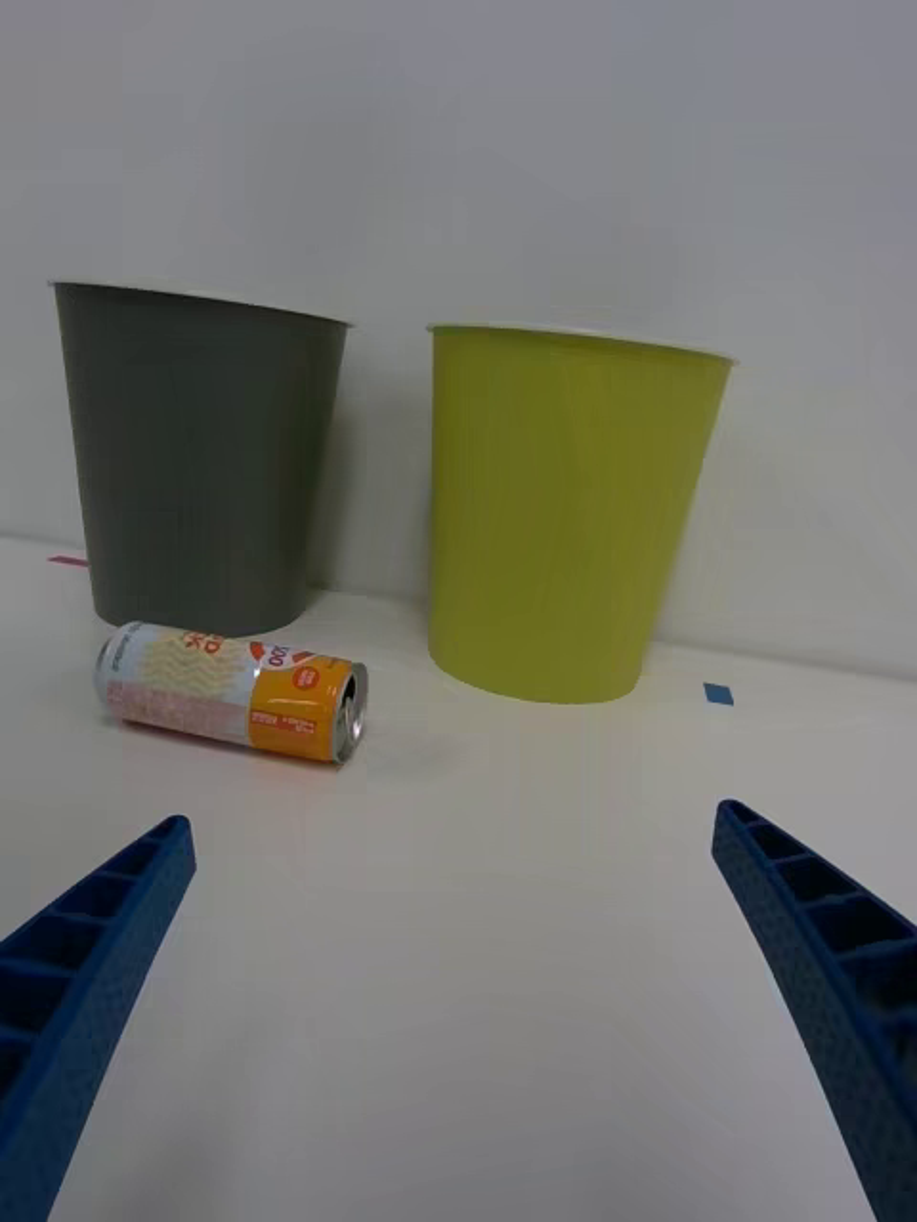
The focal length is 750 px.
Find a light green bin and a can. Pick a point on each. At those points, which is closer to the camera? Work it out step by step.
Light green bin: pixel (562, 503), depth: about 45.2 cm
Can: pixel (249, 694), depth: about 37.0 cm
Compare the depths: 37.0 < 45.2
Closer to the camera: can
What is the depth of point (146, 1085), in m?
0.209
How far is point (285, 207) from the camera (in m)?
0.594
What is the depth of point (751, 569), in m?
0.629
